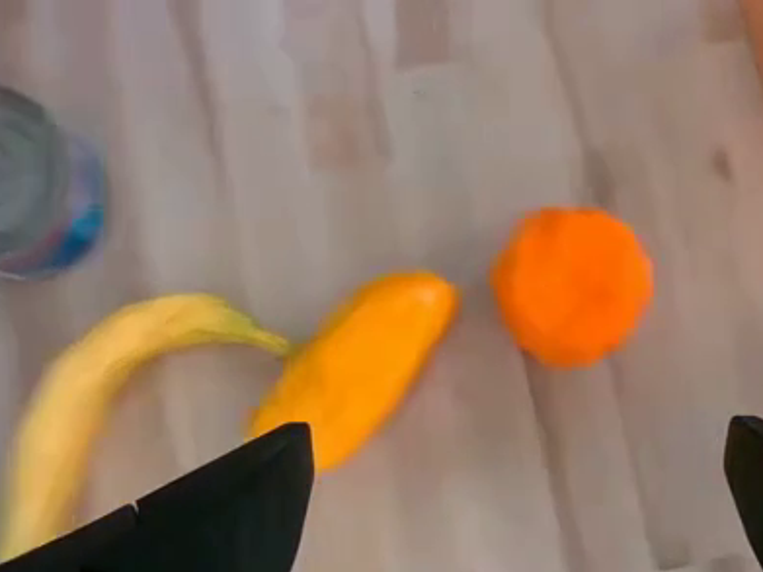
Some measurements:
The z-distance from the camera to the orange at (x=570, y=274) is 27.5 centimeters.
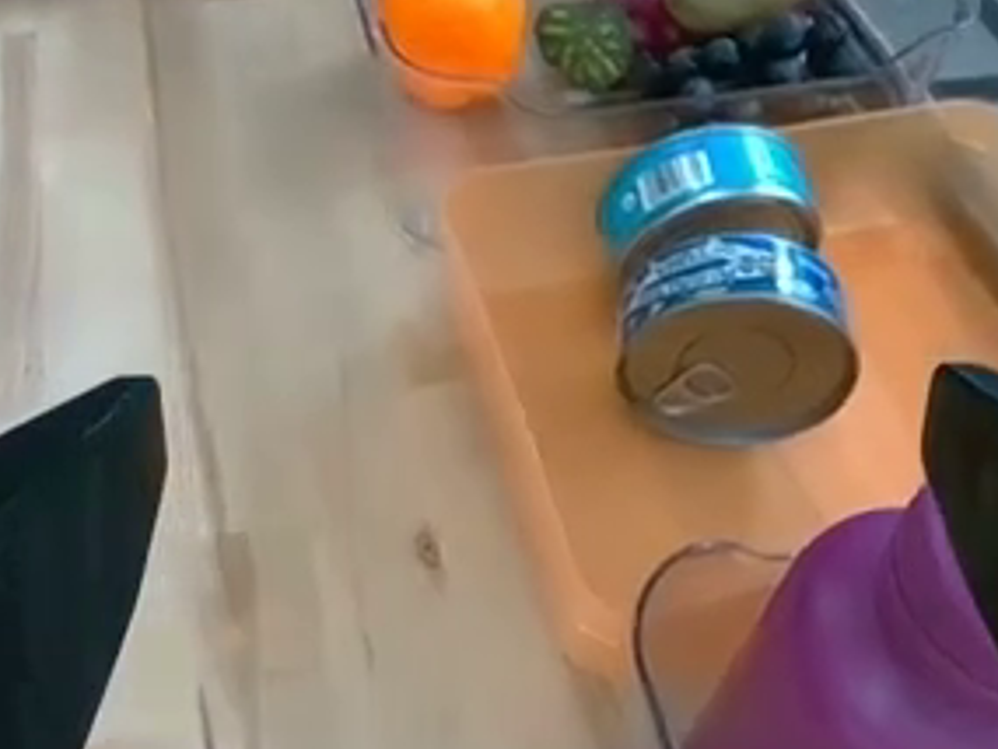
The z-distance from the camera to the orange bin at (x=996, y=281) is 50.0 centimeters.
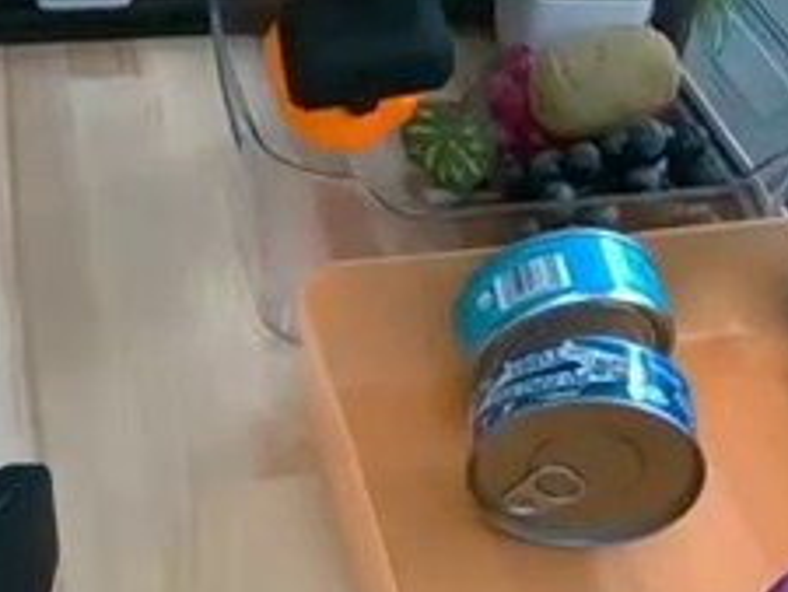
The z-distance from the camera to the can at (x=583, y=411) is 39.2 centimeters.
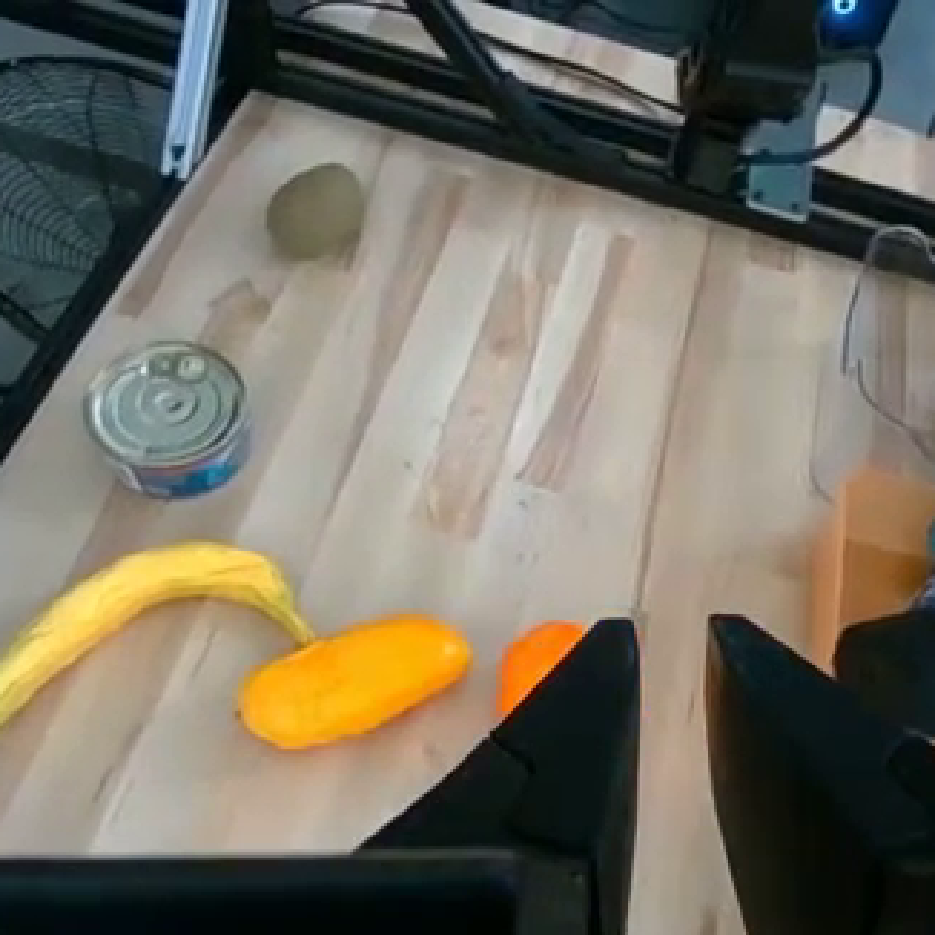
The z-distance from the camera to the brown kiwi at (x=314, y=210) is 62.1 centimeters.
